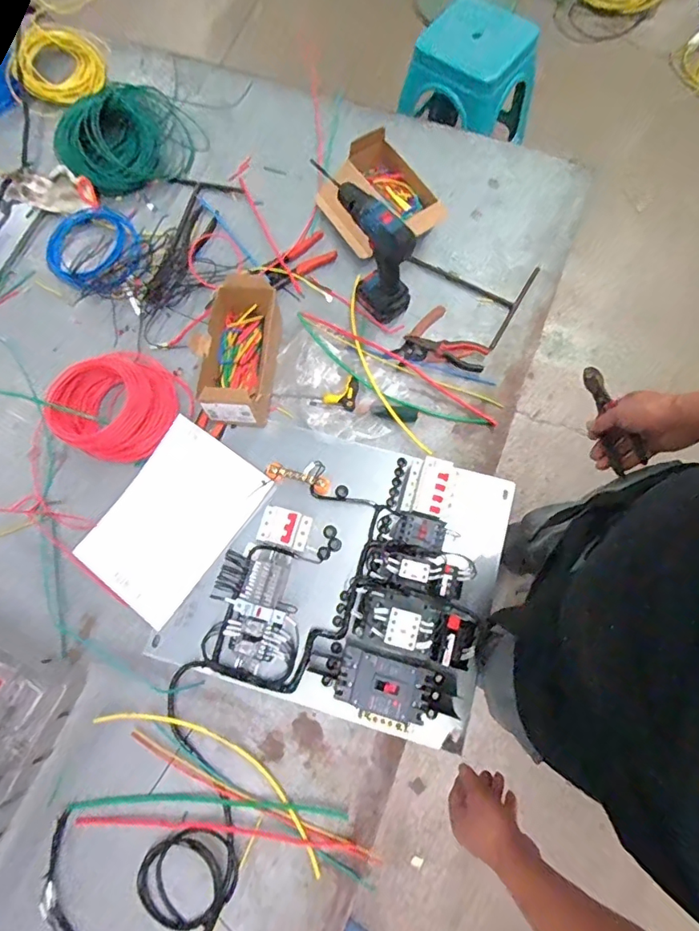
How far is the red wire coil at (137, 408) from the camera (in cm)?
86.1
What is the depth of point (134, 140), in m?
0.957
